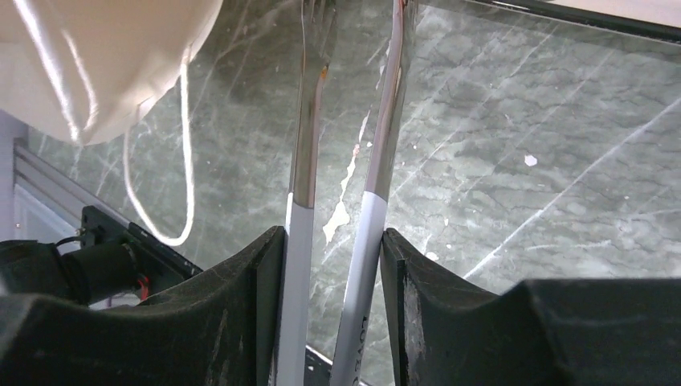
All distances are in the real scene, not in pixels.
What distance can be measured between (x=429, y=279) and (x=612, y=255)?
18.7cm

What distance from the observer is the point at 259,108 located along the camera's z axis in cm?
31.1

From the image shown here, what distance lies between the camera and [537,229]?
0.225 metres

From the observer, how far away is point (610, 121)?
20.0 cm

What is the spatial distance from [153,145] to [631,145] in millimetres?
421

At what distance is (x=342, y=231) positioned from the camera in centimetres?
29.1

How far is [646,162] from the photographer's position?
0.195 m

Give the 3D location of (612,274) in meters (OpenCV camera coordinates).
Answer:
(0.162, 0.051, 0.210)

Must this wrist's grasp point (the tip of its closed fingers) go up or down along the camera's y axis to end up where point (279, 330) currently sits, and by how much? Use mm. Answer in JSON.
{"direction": "down", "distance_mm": 31}

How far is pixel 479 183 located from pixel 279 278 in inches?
6.29

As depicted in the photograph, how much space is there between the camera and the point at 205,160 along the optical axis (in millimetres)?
351

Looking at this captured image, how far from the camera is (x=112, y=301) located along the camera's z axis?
1.426ft

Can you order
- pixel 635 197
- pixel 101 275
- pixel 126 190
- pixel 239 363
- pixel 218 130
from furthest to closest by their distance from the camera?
pixel 126 190
pixel 101 275
pixel 218 130
pixel 635 197
pixel 239 363

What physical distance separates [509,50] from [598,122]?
0.068 metres

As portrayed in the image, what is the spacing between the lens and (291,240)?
0.143 metres

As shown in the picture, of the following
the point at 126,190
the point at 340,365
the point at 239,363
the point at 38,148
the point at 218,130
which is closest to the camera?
the point at 239,363

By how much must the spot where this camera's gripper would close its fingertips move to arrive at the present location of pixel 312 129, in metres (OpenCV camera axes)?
(-0.009, -0.046, 0.002)

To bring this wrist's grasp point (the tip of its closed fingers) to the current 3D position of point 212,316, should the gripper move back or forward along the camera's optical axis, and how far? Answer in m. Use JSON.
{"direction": "back", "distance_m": 0.078}

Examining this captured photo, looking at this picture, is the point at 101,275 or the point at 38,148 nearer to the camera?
the point at 101,275

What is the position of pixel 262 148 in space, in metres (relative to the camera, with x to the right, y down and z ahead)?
(-0.077, -0.039, 0.316)

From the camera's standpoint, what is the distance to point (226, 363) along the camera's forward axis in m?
0.078

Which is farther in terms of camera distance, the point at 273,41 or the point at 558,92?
the point at 273,41

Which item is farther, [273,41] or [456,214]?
[273,41]

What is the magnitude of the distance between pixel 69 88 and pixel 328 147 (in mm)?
172

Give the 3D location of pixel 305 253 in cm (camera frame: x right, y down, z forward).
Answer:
(-1.7, 2.6, 14.7)

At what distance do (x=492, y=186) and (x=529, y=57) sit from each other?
83 mm

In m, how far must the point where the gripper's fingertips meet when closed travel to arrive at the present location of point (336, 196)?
0.140
